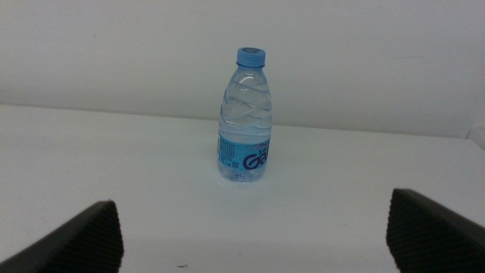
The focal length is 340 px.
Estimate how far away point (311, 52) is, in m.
0.593
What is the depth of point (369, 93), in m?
0.632
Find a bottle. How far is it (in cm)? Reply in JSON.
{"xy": [245, 117], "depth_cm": 38.6}
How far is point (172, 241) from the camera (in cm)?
34.8
